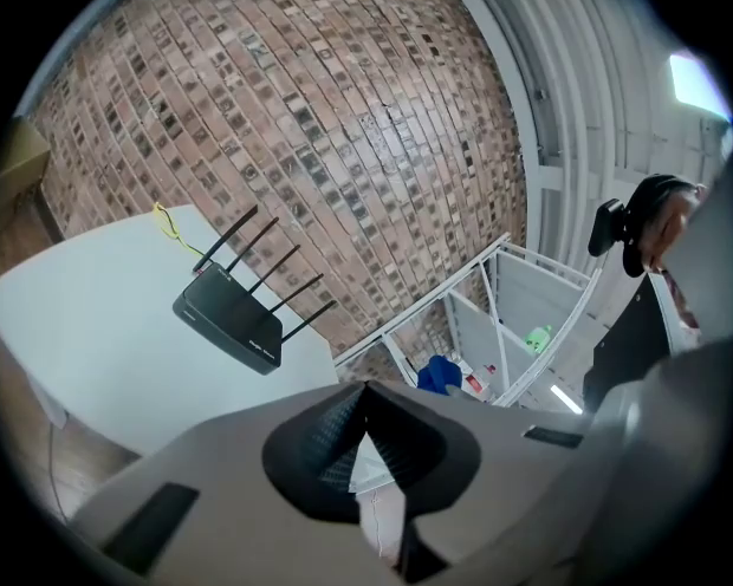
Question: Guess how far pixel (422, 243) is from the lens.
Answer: I'd estimate 81.9 centimeters.

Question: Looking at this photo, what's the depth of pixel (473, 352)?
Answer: About 116.3 centimeters.

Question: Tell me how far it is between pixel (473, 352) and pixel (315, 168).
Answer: Looks like 144.6 centimeters.

